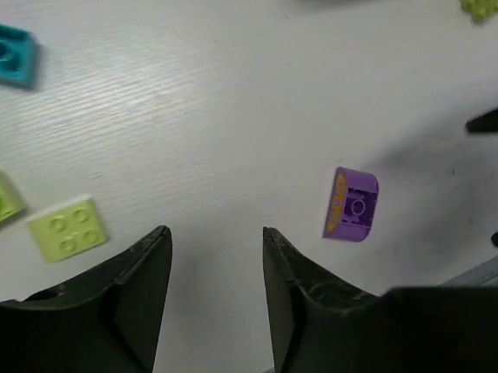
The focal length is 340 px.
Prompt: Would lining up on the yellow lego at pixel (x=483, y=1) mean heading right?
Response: yes

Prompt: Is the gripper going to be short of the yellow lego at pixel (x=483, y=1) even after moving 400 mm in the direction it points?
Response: no

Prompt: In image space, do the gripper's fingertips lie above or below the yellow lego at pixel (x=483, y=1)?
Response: below

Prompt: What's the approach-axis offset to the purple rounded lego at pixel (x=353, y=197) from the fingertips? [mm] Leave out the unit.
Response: 98

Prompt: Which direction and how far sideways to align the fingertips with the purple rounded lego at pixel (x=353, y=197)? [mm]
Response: 109 right

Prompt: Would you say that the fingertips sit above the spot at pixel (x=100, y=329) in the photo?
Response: yes

